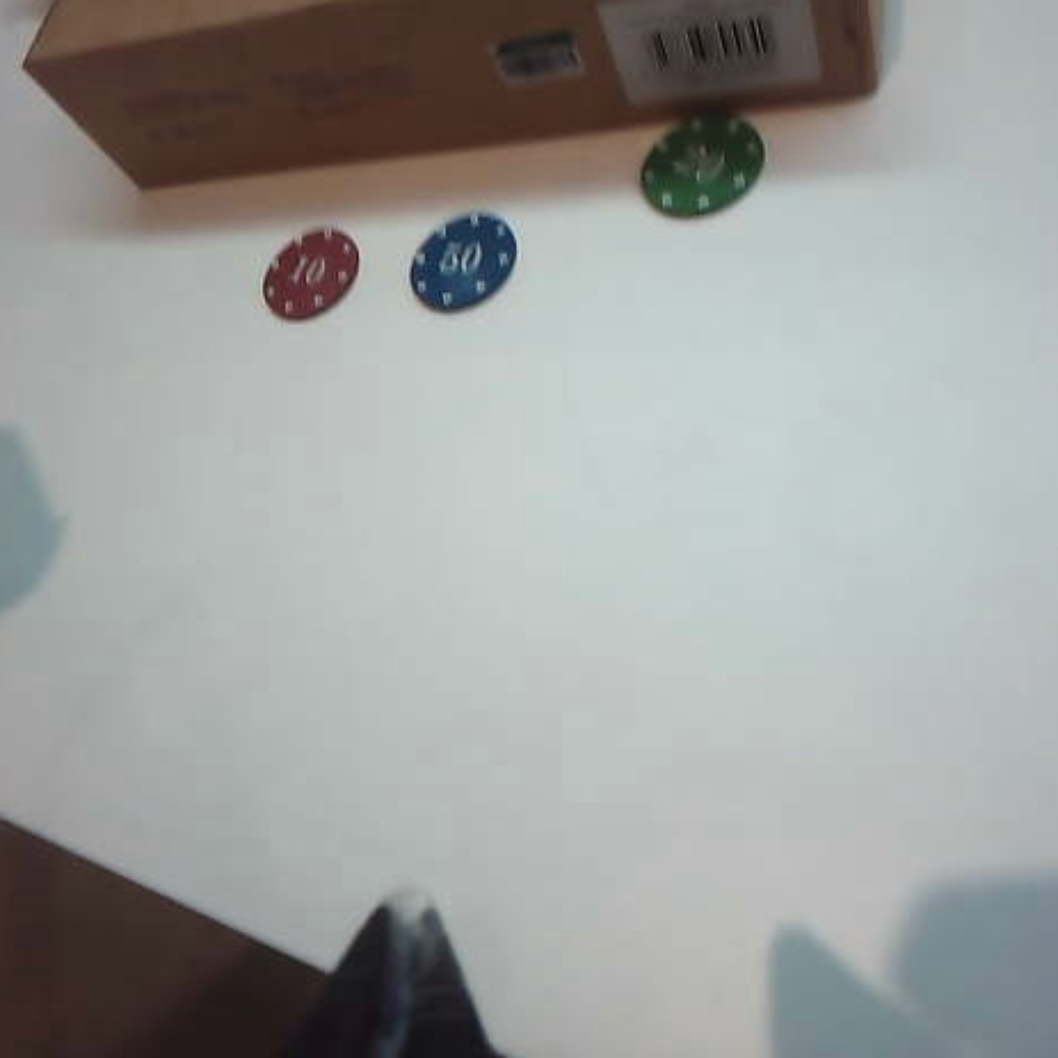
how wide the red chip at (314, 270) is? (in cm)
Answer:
Around 4 centimetres, I'd say.
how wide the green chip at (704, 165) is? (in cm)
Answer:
Around 4 centimetres, I'd say.
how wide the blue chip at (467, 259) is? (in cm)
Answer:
Around 4 centimetres, I'd say.
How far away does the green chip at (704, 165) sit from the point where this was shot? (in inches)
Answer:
It's about 13 inches away.
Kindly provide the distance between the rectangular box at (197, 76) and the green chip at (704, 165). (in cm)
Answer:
Close to 18 centimetres.
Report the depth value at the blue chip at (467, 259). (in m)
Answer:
Around 0.35 metres.
